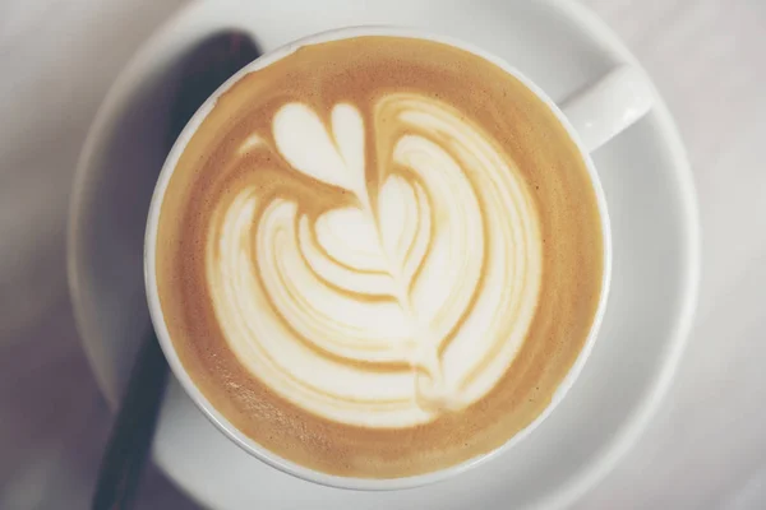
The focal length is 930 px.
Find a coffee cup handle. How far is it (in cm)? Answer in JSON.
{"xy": [608, 106], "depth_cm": 19.9}
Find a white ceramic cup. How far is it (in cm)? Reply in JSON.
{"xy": [573, 115], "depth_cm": 19.9}
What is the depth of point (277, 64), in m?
0.188
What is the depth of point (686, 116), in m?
0.242
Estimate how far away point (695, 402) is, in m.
0.249
